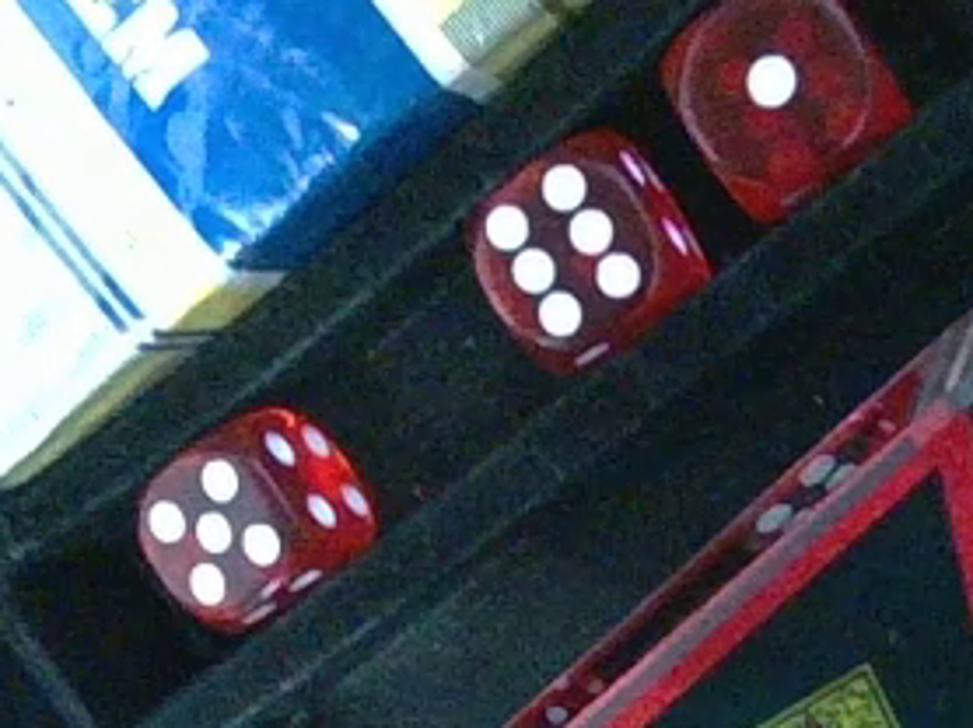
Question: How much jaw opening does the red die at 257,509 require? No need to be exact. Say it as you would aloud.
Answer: twenty millimetres

